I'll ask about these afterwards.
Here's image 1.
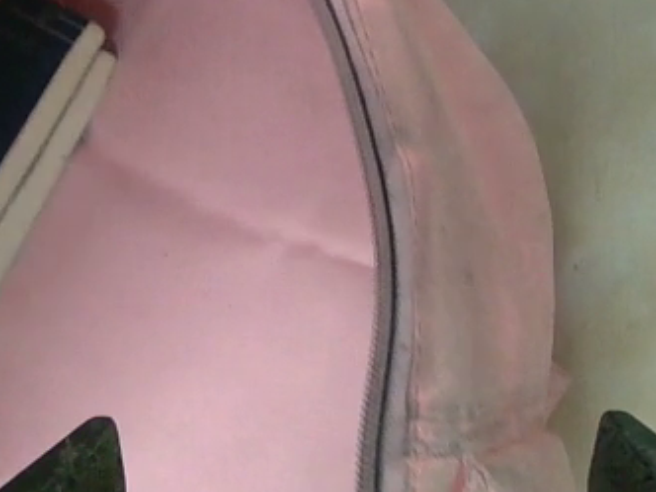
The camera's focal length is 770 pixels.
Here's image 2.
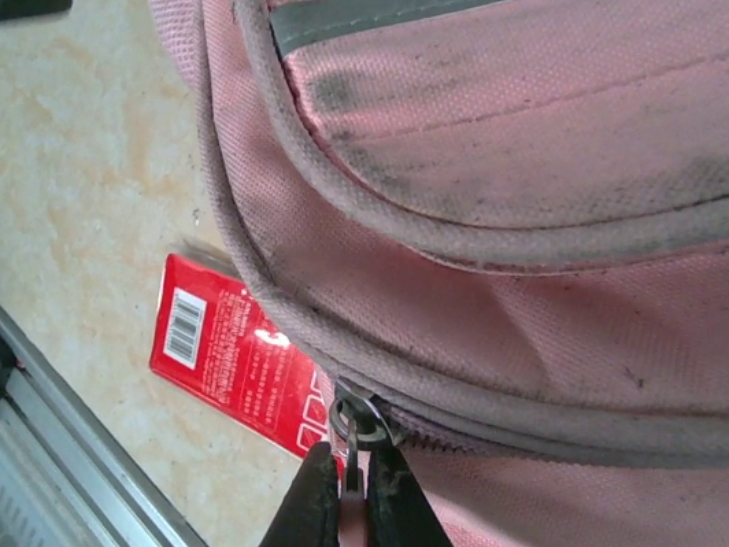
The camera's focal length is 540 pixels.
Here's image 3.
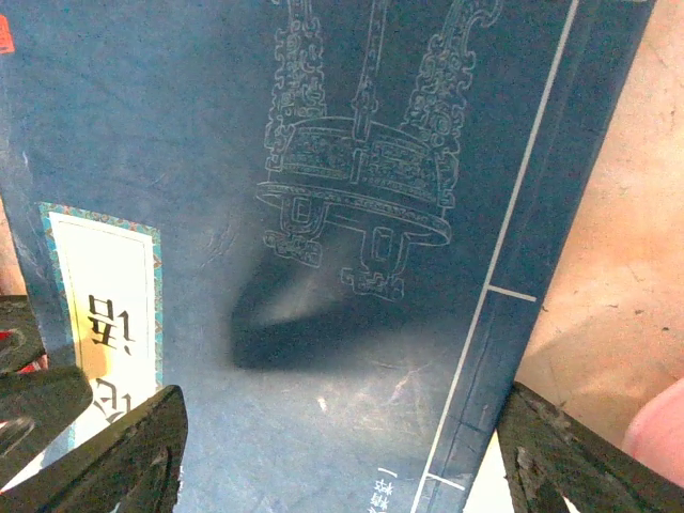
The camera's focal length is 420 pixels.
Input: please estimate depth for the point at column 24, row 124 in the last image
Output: Estimated at 10.2cm.
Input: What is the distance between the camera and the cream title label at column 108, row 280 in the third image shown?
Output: Close to 11.2cm.
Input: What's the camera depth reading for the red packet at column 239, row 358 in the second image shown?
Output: Close to 29.0cm.
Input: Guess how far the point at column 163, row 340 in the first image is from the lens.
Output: That's 24.4cm.
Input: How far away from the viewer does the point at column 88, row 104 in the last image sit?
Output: 9.4cm or so.
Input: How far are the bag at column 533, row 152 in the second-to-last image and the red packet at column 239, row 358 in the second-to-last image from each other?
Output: That's roughly 21.3cm.
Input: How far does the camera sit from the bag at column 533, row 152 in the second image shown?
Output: The camera is 12.1cm from the bag at column 533, row 152 in the second image shown.
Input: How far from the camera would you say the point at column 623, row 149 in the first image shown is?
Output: About 19.9cm.
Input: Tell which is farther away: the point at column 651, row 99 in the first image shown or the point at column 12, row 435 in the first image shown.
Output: Looks like the point at column 12, row 435 in the first image shown.
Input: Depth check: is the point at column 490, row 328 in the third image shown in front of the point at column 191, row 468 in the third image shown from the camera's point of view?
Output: Yes.
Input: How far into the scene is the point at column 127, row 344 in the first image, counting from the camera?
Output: Depth: 24.9cm.
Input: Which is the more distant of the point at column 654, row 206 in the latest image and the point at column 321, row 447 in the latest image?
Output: The point at column 321, row 447 in the latest image is the farther one.
